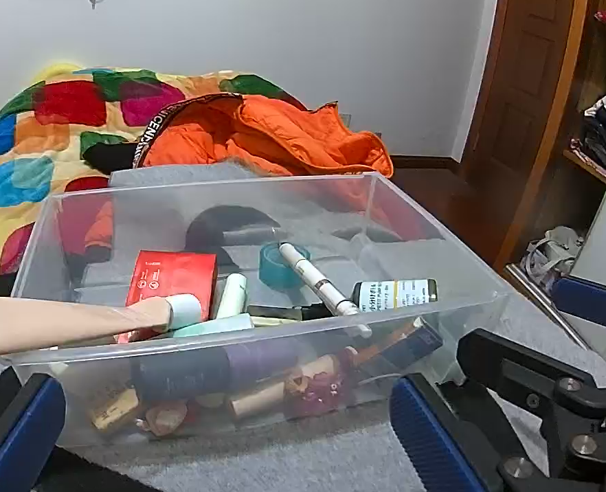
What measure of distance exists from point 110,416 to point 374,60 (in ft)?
7.027

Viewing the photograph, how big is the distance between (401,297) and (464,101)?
99.55 inches

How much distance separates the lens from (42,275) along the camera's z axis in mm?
208

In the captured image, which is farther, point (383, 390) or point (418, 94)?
point (418, 94)

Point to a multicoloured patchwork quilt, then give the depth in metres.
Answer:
(64, 147), 0.653 metres

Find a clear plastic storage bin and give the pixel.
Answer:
(263, 257)

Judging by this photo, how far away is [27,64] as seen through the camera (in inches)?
51.38

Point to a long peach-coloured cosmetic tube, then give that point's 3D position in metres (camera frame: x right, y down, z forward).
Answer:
(64,322), at (-0.102, 0.033, 0.158)

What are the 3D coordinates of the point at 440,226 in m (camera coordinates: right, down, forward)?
(0.093, -0.013, 0.275)

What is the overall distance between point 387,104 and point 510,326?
6.801 ft

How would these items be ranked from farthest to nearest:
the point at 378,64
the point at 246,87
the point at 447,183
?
the point at 447,183 > the point at 378,64 > the point at 246,87

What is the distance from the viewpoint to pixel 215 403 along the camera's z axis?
7.28 inches

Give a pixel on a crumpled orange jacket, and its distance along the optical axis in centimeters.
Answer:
(297, 134), 56.5 centimeters

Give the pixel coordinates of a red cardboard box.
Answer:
[170, 285]

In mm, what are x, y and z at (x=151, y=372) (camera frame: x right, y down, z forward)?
(-61, 52, 160)

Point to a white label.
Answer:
(393, 291)

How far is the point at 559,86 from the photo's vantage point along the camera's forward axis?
1156 millimetres

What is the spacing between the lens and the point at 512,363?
12.8cm

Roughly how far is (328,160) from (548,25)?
6.365 ft

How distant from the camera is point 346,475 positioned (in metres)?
0.189

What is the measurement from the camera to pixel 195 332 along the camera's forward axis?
0.228 meters

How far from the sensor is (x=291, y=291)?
0.316m

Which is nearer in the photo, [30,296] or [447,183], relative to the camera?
[30,296]
